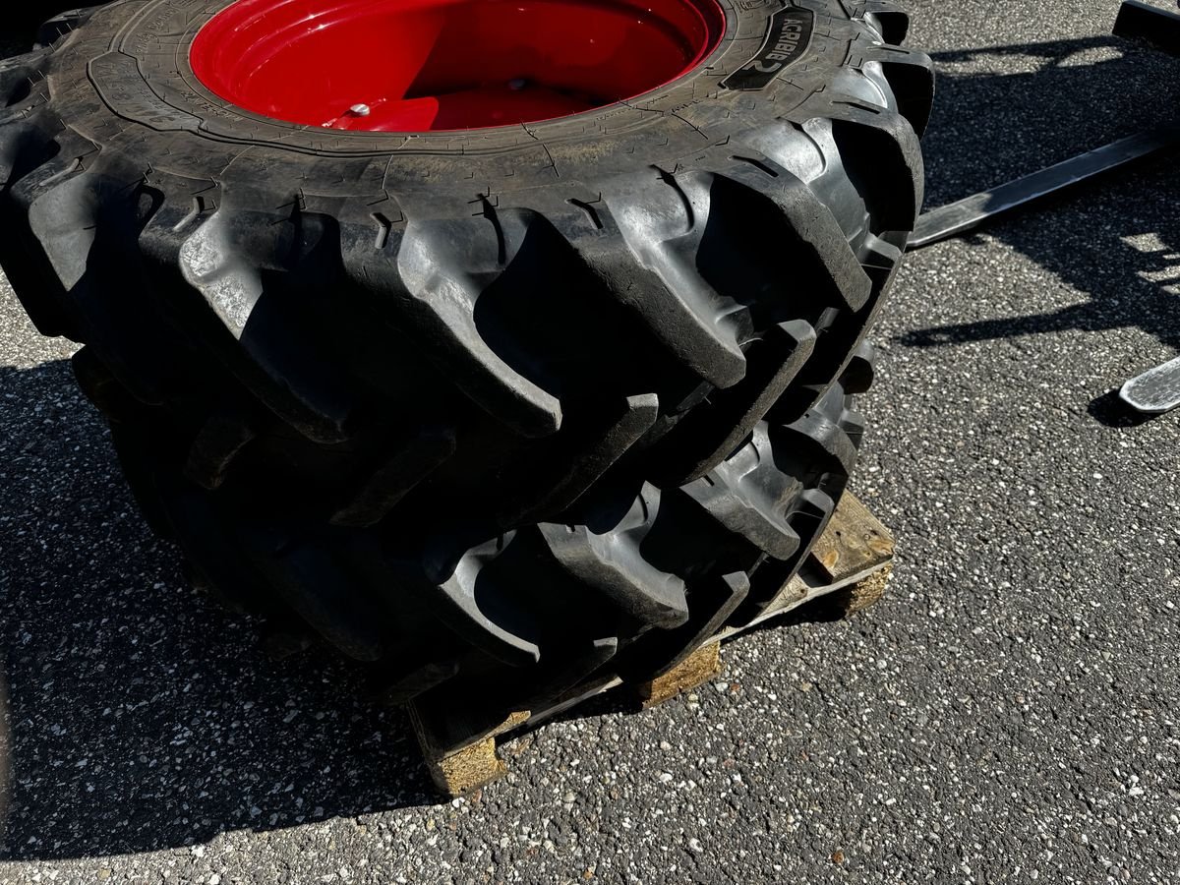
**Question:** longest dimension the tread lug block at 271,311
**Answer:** 31 centimeters

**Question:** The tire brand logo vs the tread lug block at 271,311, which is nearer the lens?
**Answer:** The tread lug block

